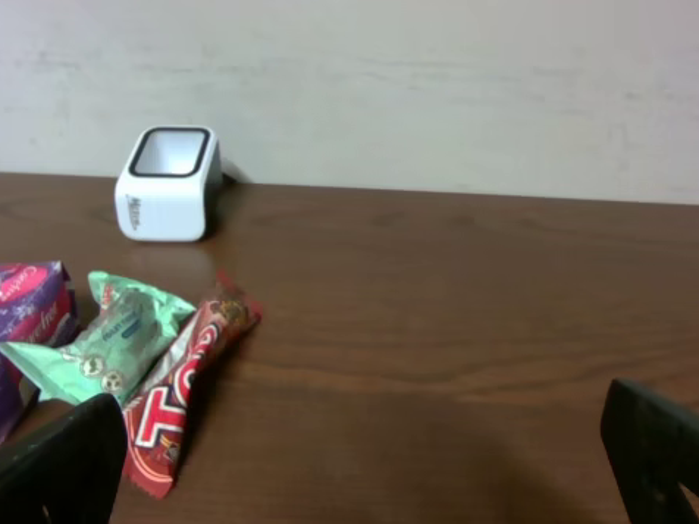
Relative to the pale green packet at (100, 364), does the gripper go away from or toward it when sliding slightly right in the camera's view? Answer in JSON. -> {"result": "away from"}
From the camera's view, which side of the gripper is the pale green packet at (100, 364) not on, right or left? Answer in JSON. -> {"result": "right"}
